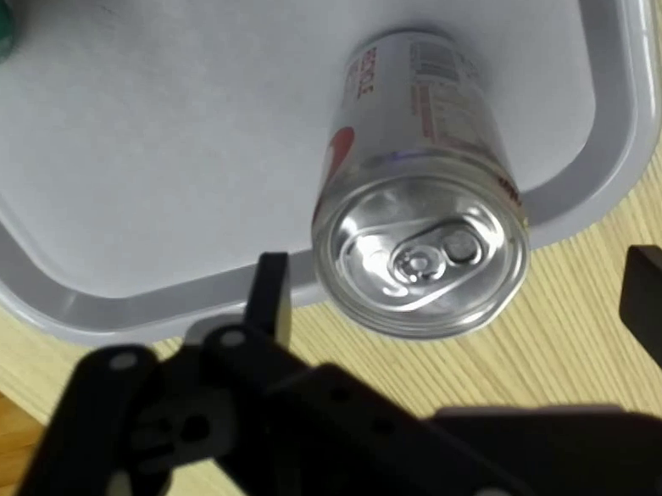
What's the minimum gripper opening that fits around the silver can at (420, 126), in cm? That'd be about 5.0 centimetres.
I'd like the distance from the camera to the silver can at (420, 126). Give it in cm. 15.9 centimetres from the camera.
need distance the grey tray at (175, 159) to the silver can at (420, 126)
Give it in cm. Roughly 14.1 centimetres in a straight line.
